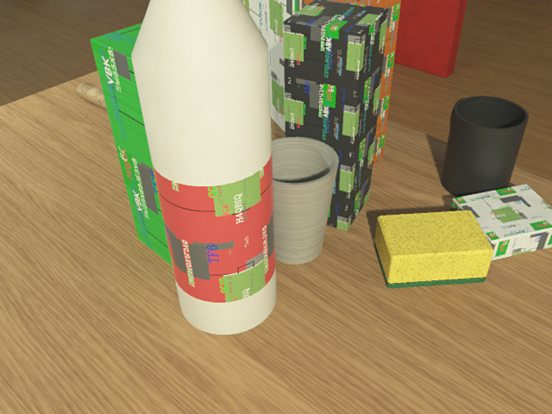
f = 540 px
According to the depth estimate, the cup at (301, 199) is 46.3 cm from the camera.
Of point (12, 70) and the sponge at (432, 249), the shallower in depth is the sponge at (432, 249).
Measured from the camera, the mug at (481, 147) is 55.3 cm away.
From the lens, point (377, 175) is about 63.9 cm away.
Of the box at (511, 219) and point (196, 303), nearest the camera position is point (196, 303).
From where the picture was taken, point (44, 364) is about 43.9 cm away.
